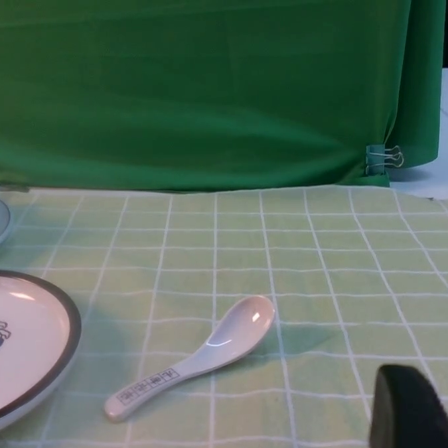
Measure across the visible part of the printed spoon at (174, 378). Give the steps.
True size: about 13.2 cm
Edges: (117, 421), (273, 305)
Apparent size = sqrt((273 - 117)^2 + (421 - 305)^2) = 194 px
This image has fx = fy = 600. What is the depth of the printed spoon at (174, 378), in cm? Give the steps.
Depth = focal length * true size / apparent size = 600 * 13.2 / 194 = 40.8 cm
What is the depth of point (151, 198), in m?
0.65
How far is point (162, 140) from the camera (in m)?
0.65
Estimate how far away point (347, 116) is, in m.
0.65
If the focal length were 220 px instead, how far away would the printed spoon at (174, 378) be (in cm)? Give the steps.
Depth = focal length * true size / apparent size = 220 * 13.2 / 194 = 15.0 cm
